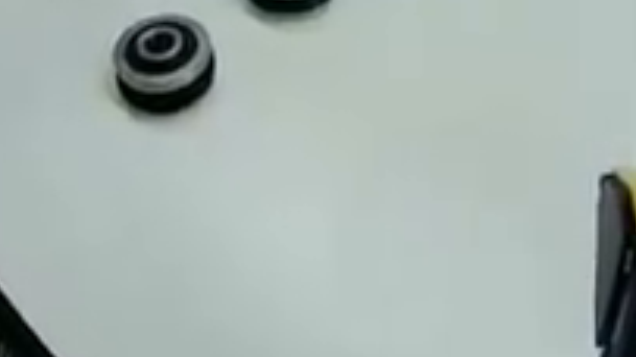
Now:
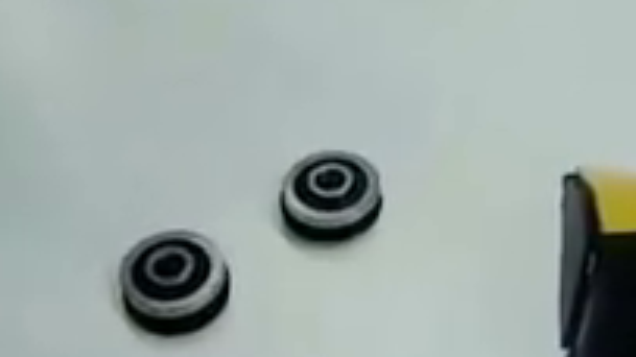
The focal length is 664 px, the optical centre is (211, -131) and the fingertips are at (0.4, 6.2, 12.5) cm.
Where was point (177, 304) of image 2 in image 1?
[171, 78]
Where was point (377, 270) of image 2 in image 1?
[344, 38]
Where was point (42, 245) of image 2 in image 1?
[27, 52]
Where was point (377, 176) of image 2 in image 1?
out of view
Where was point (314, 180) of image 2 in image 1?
out of view
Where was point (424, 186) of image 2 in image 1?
out of view
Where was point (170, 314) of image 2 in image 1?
[165, 89]
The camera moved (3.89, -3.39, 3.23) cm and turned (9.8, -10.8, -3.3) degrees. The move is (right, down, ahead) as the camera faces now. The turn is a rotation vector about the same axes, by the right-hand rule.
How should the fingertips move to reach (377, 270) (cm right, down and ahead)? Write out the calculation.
Match in image 1: (344, 38)
Lens distortion: too large to triangulate
Depth ≈ 22.4 cm
Right of the camera ≈ 6.6 cm
Down from the camera ≈ 16.0 cm
Offset = (right, down, depth) − fingertips = (6.6, 16.0, 22.4) − (0.4, 6.2, 12.5) = (6.2, 9.8, 9.9) cm
Between the fingers? no
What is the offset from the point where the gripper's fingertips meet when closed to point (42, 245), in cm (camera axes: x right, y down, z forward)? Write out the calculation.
Match in image 1: (27, 52)
Lens distortion: too large to triangulate
Depth ≈ 26.2 cm
Right of the camera ≈ -7.7 cm
Down from the camera ≈ 17.3 cm
Offset = (right, down, depth) − fingertips = (-7.7, 17.3, 26.2) − (0.4, 6.2, 12.5) = (-8.1, 11.1, 13.7) cm
Between the fingers? no
